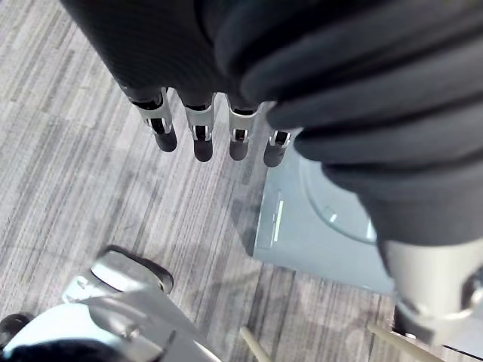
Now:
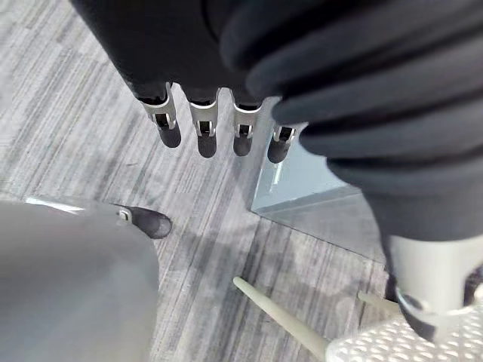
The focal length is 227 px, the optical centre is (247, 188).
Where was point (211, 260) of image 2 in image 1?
[217, 312]
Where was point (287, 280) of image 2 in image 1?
[295, 321]
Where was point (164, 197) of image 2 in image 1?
[164, 254]
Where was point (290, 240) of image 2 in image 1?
[294, 280]
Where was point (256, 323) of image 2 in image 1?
out of view
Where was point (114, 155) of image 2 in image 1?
[110, 220]
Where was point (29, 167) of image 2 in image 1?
[28, 245]
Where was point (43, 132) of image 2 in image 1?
[36, 206]
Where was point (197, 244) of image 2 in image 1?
[200, 298]
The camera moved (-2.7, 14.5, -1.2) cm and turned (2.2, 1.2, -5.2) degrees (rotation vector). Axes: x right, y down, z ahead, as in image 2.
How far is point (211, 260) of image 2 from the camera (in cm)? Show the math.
Match in image 1: (217, 312)
Lens distortion: small
With the camera's turn undone = (217, 312) rotated by (-2.2, -1.2, 5.2) degrees = (200, 320)
Shift in y = 320 - 260 = 60 px
Pixels from centre = 320 - 188 = 132 px
Depth = (focal length * move down - pixels from centre * move ahead) / shift = (227 * 14.5 - 132 * (-1.2)) / 60 = (3291.5 - (-158.4)) / 60 = 3449.9 / 60 = 57.5 cm
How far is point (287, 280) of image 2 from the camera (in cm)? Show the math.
Match in image 1: (295, 321)
Lens distortion: small
With the camera's turn undone = (295, 321) rotated by (-2.2, -1.2, 5.2) degrees = (278, 336)
Shift in y = 336 - 280 = 56 px
Pixels from centre = 336 - 188 = 148 px
Depth = (focal length * move down - pixels from centre * move ahead) / shift = (227 * 14.5 - 148 * (-1.2)) / 56 = (3291.5 - (-177.6)) / 56 = 3469.1 / 56 = 61.9 cm
